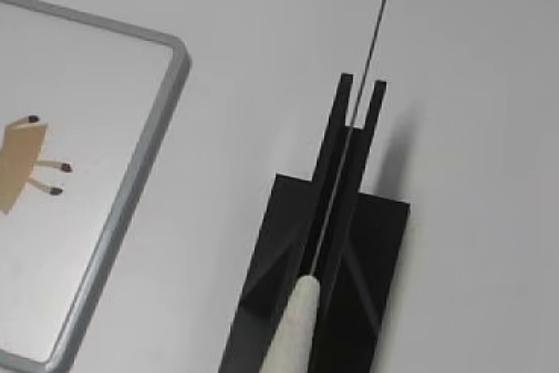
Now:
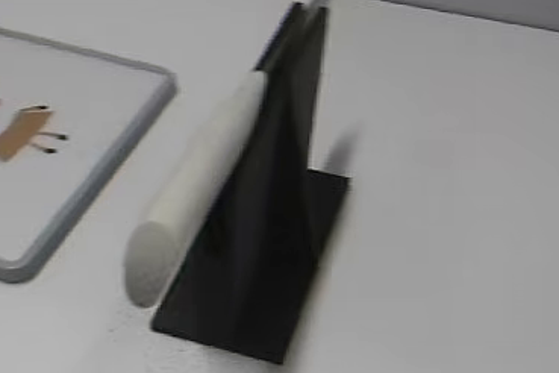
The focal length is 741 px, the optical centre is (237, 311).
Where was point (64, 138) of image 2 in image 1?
[68, 169]
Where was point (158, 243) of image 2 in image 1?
out of view
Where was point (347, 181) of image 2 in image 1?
[406, 211]
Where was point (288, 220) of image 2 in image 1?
[342, 313]
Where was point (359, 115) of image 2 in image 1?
[417, 90]
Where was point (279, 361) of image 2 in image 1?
out of view
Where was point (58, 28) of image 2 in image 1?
out of view
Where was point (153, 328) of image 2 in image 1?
out of view
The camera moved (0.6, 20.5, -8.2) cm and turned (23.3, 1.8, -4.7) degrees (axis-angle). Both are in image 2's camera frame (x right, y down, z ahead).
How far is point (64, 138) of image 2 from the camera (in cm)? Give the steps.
Match in image 1: (68, 169)
Lens distortion: small
With the camera's turn undone = (68, 169) rotated by (-23.3, -1.8, 4.7) degrees = (42, 460)
Parallax in y = 460 - 138 = 322 px
Pixels from centre = 460 - 311 = 149 px
Depth = (focal length × move down - pixels from centre × move ahead) / parallax = (741 × 20.5 - 149 × (-8.2)) / 322 = (15190.5 - (-1221.8)) / 322 = 16412.3 / 322 = 51.0 cm
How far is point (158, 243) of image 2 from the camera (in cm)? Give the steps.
Match in image 1: out of view, so can't triangulate
Depth by eye ≈ 25.8 cm
